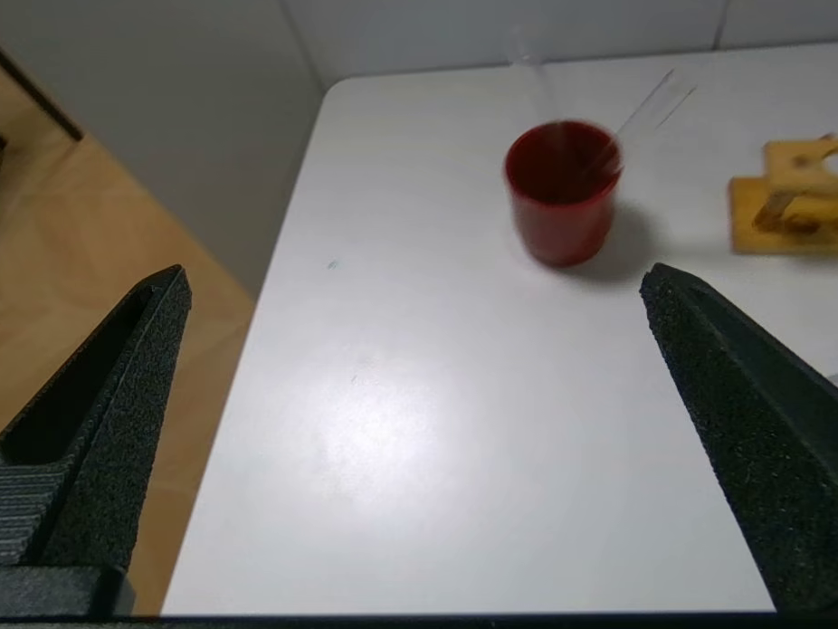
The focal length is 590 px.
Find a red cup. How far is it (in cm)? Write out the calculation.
Location: (562, 162)
Edge pixels: (562, 121), (562, 266)
Size in the image = 266 - 121 = 145 px
True size ≈ 11.0 cm
Distance from the camera = focal length · true size / size in the image = 590 · 11.0 / 145 = 44.8 cm
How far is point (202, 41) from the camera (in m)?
0.659
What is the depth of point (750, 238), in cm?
43.8
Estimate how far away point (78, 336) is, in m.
1.737
